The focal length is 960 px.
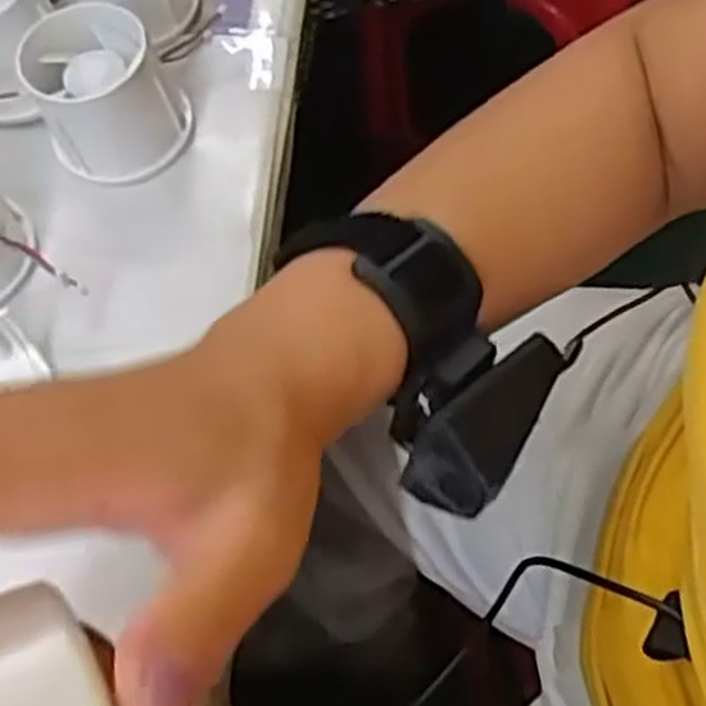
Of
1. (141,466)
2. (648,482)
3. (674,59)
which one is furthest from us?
(648,482)

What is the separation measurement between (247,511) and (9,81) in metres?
0.270

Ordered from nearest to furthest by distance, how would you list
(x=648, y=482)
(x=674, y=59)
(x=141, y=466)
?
(x=141, y=466) → (x=674, y=59) → (x=648, y=482)

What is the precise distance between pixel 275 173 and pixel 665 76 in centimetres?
17.2

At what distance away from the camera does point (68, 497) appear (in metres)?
0.210

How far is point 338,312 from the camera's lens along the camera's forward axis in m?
0.278

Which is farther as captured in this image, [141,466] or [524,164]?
[524,164]

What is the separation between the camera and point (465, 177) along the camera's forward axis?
33.7 centimetres

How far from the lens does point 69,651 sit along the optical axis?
0.220m

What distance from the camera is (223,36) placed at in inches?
17.57

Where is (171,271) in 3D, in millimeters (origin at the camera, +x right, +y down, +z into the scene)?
(-73, -34, 404)

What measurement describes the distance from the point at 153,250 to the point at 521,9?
63.6 centimetres

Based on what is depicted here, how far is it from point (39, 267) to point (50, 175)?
4.8 cm

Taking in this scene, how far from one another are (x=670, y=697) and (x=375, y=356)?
187 millimetres

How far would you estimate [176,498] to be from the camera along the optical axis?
22.1 centimetres

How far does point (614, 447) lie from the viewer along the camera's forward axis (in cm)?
47.7

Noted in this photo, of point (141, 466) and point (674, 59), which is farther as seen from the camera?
point (674, 59)

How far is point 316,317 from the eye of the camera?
0.275 m

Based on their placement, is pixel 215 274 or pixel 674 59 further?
pixel 215 274

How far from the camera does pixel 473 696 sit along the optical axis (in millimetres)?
932

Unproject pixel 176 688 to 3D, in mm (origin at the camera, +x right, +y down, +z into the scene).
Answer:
(-31, 61, 181)

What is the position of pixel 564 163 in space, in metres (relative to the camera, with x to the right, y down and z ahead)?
(0.077, -0.069, 0.338)

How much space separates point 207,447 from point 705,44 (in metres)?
0.226
